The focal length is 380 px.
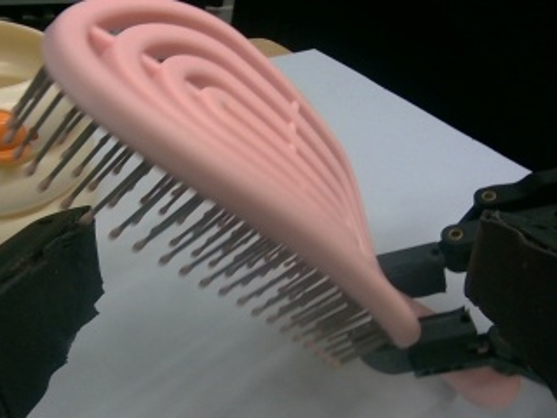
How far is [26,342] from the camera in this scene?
0.061 meters

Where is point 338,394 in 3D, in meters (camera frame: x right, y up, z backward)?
(0.030, -0.095, -0.196)

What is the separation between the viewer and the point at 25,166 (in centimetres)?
16.7

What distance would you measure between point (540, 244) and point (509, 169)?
15.61 inches

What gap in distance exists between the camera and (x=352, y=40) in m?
0.963

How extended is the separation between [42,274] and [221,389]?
141 mm

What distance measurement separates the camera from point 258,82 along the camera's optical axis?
0.318 feet

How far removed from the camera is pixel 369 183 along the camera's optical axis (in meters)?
0.341

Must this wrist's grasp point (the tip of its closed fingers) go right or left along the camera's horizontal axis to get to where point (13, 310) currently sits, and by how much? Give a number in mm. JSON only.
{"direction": "left", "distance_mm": 43}

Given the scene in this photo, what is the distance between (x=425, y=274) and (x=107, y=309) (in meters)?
0.157

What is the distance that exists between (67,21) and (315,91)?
41.4cm

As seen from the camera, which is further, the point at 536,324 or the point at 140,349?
the point at 140,349

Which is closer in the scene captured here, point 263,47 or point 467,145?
point 467,145

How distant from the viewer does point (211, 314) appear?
8.25 inches

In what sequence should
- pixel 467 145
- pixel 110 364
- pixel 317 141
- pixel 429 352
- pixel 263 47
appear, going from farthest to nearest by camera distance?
pixel 263 47, pixel 467 145, pixel 110 364, pixel 429 352, pixel 317 141

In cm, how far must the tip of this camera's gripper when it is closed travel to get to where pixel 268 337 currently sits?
11.5

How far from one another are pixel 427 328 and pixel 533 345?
1.93 inches

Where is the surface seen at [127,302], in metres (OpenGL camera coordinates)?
(-0.083, -0.051, -0.201)

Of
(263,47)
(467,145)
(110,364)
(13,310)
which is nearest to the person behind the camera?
(13,310)

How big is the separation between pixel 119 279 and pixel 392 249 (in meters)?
0.190

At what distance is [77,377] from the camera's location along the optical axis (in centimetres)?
16.8

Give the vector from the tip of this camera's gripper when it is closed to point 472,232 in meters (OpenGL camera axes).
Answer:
(0.073, -0.001, -0.036)

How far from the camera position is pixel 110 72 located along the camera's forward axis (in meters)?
0.054

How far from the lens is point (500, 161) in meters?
0.428

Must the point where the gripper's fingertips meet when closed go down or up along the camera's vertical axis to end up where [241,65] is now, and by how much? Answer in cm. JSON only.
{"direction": "up", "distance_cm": 4.3}

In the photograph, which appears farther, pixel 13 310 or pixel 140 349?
pixel 140 349

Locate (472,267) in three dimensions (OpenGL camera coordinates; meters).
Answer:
(0.046, -0.014, -0.093)
